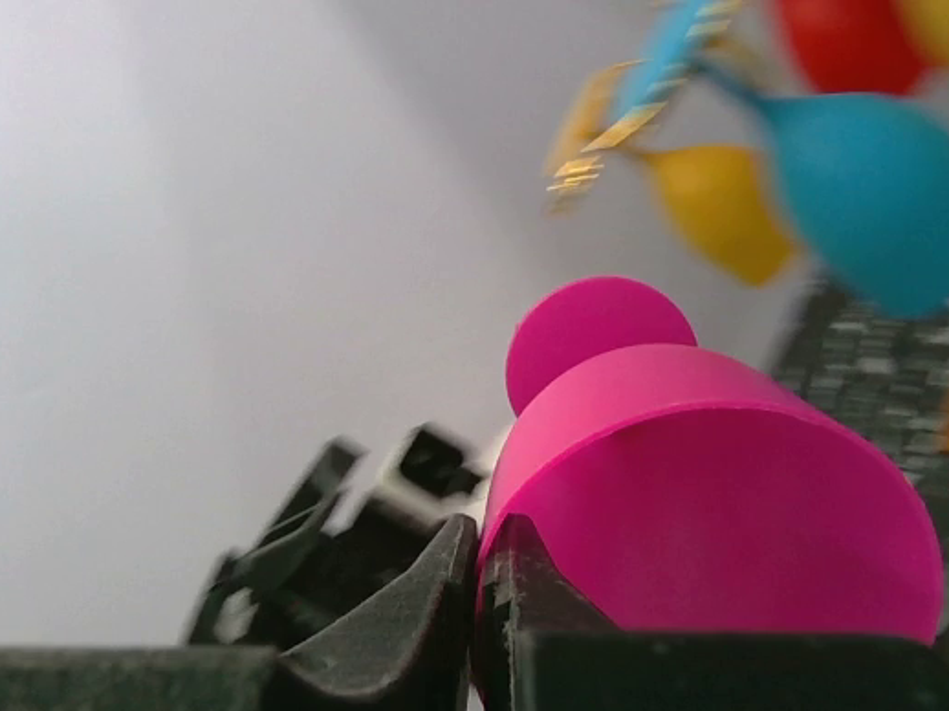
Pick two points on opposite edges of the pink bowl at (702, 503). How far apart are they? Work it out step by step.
Real size ≈ 8.6 cm
Edge pixels: (515, 426), (940, 602)
Size in pixels = √((940 − 515)² + (602 − 426)²) = 460 px
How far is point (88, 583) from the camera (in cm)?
62.1
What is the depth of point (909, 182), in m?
0.298
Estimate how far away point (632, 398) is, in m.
0.125
